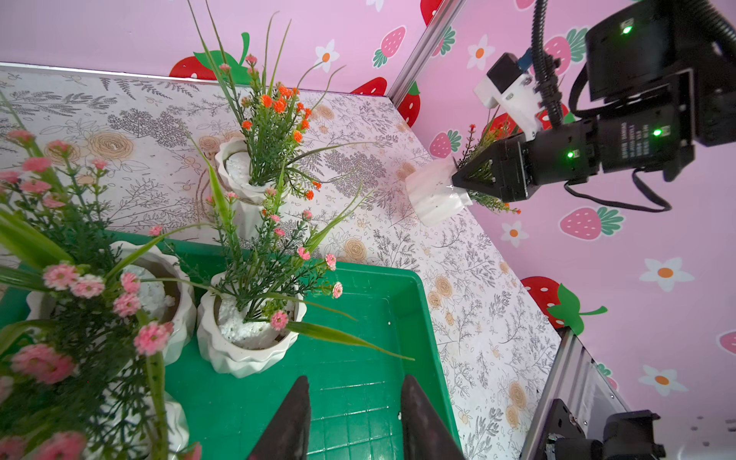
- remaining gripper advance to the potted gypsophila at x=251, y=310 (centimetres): 10.3
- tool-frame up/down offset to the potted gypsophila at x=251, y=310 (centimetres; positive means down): 5.8
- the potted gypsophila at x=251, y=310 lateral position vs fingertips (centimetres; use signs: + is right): -8.9
